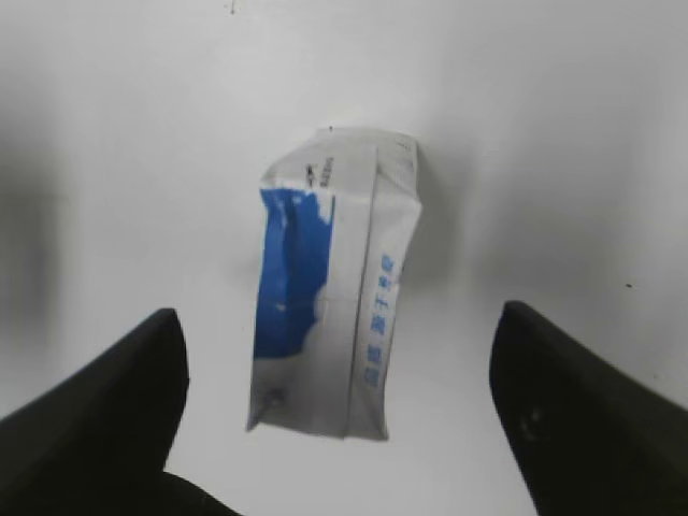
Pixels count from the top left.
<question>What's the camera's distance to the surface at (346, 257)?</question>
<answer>By my estimate, the surface at (346, 257) is 9.9 centimeters from the camera.</answer>
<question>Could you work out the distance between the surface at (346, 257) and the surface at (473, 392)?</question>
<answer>Between the surface at (346, 257) and the surface at (473, 392), the distance is 13.4 centimeters.</answer>
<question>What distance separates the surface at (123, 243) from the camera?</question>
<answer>The depth of the surface at (123, 243) is 21.0 centimeters.</answer>
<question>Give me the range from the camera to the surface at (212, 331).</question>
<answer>The surface at (212, 331) has a depth from the camera of 21.6 centimeters.</answer>
